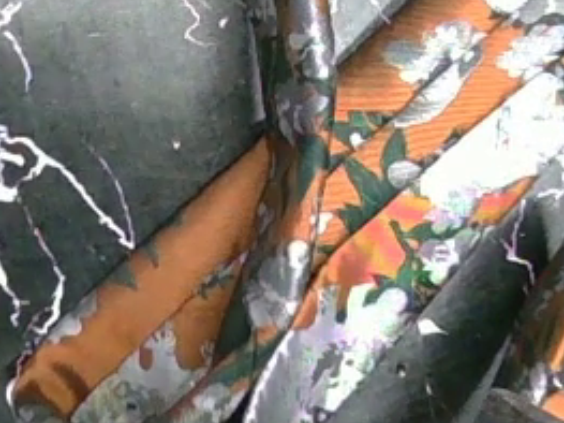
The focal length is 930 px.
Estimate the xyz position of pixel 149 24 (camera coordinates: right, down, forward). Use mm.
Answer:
(-30, -42, 211)

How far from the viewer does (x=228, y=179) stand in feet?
0.708

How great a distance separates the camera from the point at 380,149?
22.1cm

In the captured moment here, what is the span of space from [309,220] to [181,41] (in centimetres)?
5.8

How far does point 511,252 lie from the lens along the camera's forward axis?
0.809 ft

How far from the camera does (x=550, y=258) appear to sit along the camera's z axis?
250 millimetres

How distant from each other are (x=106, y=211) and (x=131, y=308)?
2.4cm

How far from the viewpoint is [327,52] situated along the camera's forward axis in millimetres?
180

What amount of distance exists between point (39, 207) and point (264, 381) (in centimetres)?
6.8

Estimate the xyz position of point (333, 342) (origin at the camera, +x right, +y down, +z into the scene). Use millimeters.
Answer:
(13, 33, 233)

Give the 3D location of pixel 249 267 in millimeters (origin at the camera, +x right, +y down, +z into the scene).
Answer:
(-7, 12, 191)

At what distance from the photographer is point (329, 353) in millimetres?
234

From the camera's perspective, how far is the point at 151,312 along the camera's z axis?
8.57 inches

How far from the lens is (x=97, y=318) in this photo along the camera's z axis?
218 mm

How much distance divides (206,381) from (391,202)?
7.0cm

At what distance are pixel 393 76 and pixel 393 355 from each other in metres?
0.075

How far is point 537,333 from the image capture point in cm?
22.8

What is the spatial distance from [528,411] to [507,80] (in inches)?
4.26
